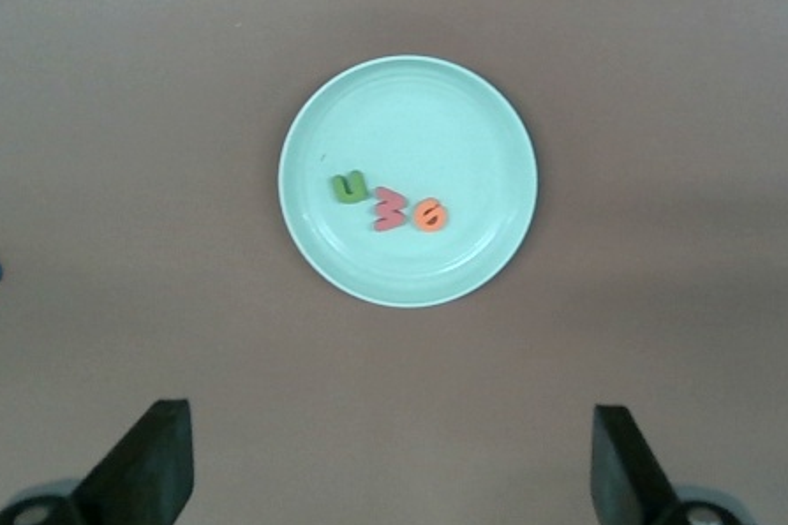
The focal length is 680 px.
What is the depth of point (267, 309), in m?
0.57
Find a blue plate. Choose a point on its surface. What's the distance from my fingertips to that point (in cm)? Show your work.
Where the fingertips would meet: at (398, 420), depth ≈ 16.4 cm
Blue plate: at (413, 124), depth ≈ 53.7 cm
Forward = object depth − fingertip depth = 53.7 − 16.4 = 37.3 cm
Right of the fingertips ≈ -1.3 cm
Down from the fingertips ≈ -9.7 cm
Straight-line distance = √(forward² + right² + down²) = √(37.3² + (-1.3)² + (-9.7)²) = 38.6 cm
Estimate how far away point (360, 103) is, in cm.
53.2
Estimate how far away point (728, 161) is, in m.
0.55
